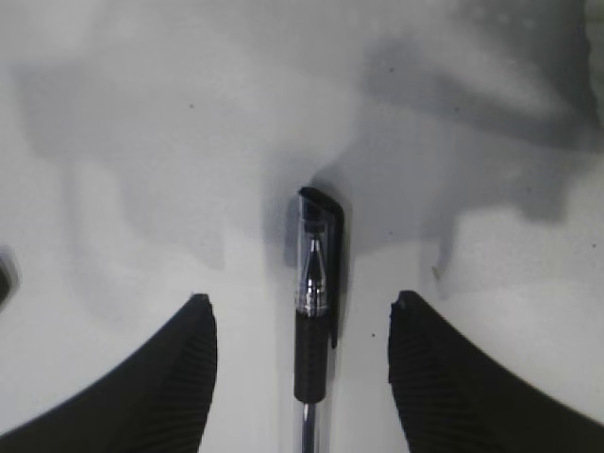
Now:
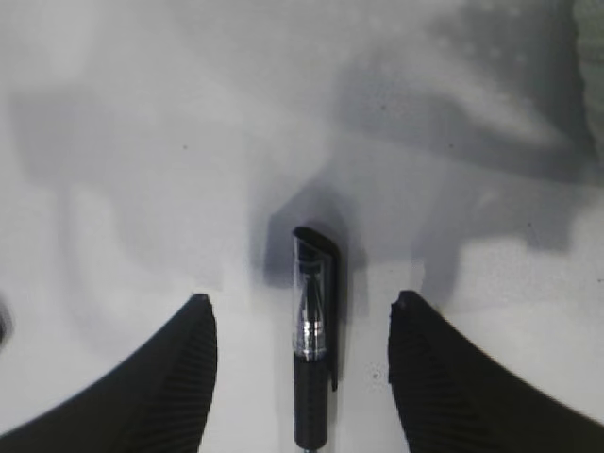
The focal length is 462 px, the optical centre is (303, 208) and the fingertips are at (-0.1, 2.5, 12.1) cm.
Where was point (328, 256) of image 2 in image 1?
[333, 216]
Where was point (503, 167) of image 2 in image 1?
[506, 133]
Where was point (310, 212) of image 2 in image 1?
[316, 173]
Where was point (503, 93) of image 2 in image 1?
[508, 58]
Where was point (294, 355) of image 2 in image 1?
[297, 311]
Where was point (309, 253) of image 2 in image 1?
[314, 212]
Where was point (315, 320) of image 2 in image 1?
[318, 278]
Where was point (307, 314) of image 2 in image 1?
[310, 272]
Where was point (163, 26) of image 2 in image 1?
out of view
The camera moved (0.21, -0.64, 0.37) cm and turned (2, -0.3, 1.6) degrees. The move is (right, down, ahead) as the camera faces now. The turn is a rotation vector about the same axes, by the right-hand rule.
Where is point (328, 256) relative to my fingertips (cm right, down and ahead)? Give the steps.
Same point in image 1: (333, 216)
Lens distortion: small
Without the rotation = (333, 216) rotated by (-2, 0.3, -1.6) degrees = (336, 231)
Shift in y = 231 − 256 = -25 px
Pixels from centre = 231 − 208 = 23 px
Depth = (focal length × move down − pixels from centre × move ahead) ÷ shift = (462 × (-0.64) − 23 × 0.37) ÷ (-25) = (-295.68 − 8.51) ÷ (-25) = -304.19 ÷ (-25) = 12.2 cm
Right of the camera = (x − centre x) × depth ÷ focal length = (328 − 303) × 12.2 ÷ 462 = 0.7 cm
Down from the camera = (y − centre y) × depth ÷ focal length = (256 − 208) × 12.2 ÷ 462 = 1.3 cm
Offset = (right, down, depth) − fingertips = (0.7, 1.3, 12.2) − (-0.1, 2.5, 12.1) = (0.8, -1.2, 0.1) cm
Would the fingertips close on that exact spot? maybe
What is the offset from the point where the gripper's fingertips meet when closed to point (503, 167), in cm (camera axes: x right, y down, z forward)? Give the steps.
Same point in image 1: (506, 133)
Lens distortion: small
Without the rotation = (506, 133) rotated by (-2, 0.3, -1.6) degrees = (506, 144)
Shift in y = 144 − 167 = -23 px
Pixels from centre = 144 − 208 = -64 px
Depth = (focal length × move down − pixels from centre × move ahead) ÷ shift = (462 × (-0.64) − (-64) × 0.37) ÷ (-23) = (-295.68 − (-23.68)) ÷ (-23) = -272 ÷ (-23) = 11.8 cm
Right of the camera = (x − centre x) × depth ÷ focal length = (503 − 303) × 11.8 ÷ 462 = 5.1 cm
Down from the camera = (y − centre y) × depth ÷ focal length = (167 − 208) × 11.8 ÷ 462 = -1.0 cm
Offset = (right, down, depth) − fingertips = (5.1, -1.0, 11.8) − (-0.1, 2.5, 12.1) = (5.2, -3.5, -0.3) cm
Would the fingertips close on that exact spot? no
